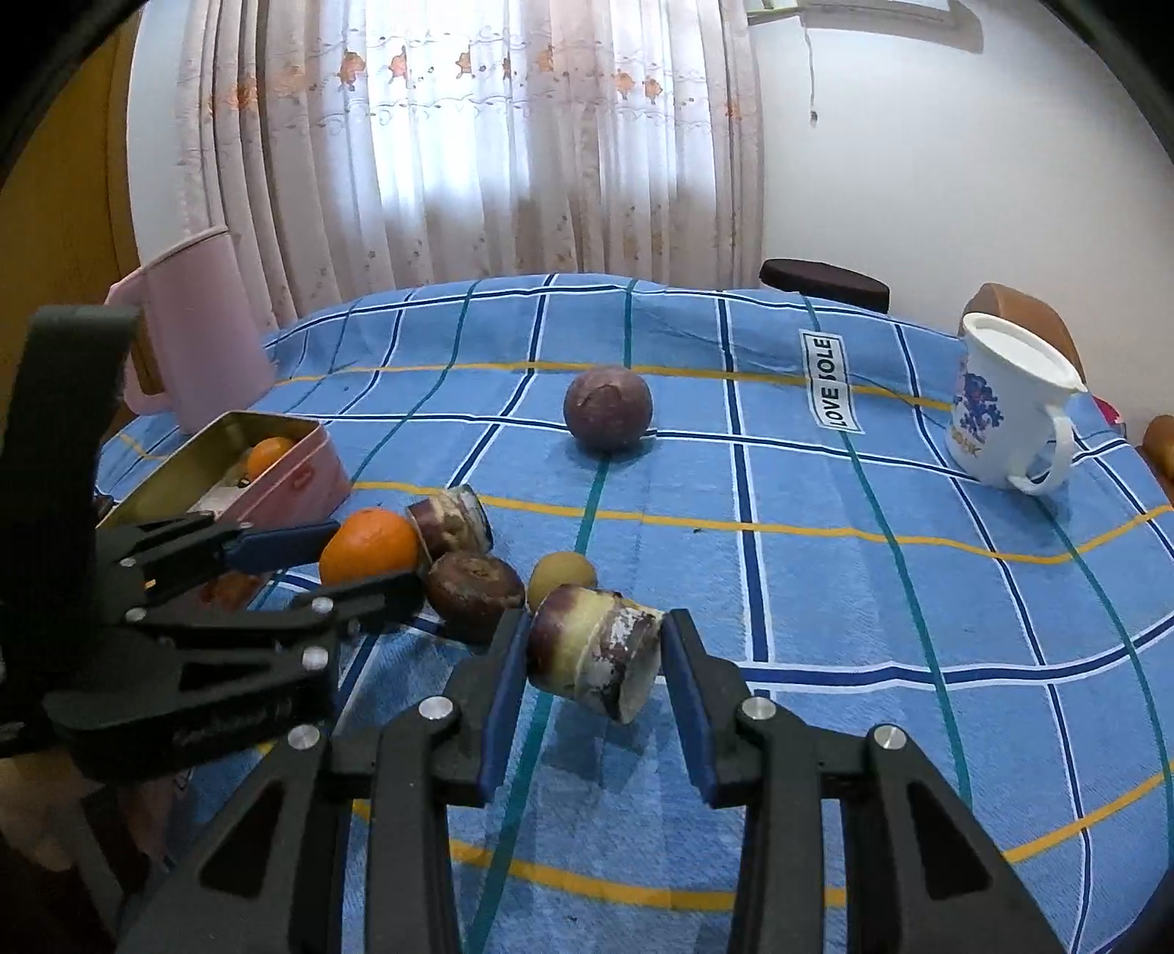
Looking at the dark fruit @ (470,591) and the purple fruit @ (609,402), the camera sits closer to the dark fruit.
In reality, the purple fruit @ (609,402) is 49mm wide.
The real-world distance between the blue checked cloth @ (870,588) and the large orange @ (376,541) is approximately 205mm.
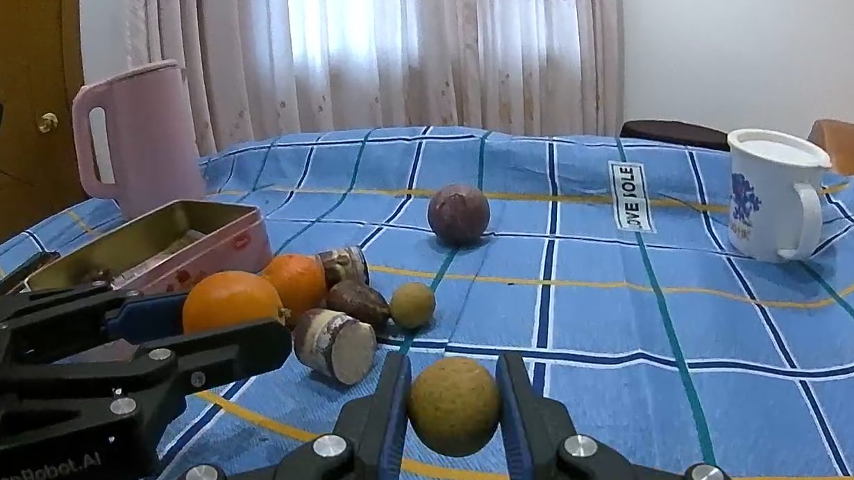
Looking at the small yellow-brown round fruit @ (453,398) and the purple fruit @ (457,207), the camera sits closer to the small yellow-brown round fruit.
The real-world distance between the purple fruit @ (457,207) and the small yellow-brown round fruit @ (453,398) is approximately 243mm.
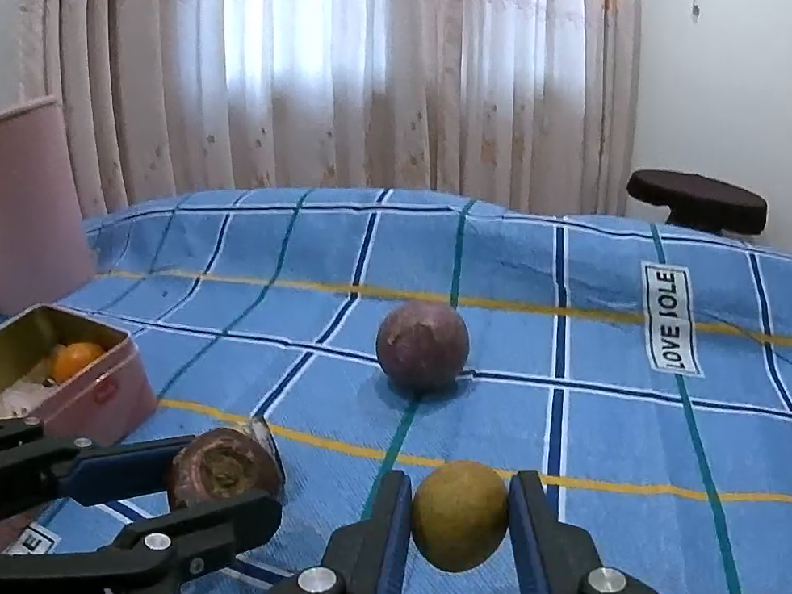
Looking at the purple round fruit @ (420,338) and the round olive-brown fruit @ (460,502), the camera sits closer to the round olive-brown fruit.
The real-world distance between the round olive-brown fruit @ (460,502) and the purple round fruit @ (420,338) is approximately 144mm.
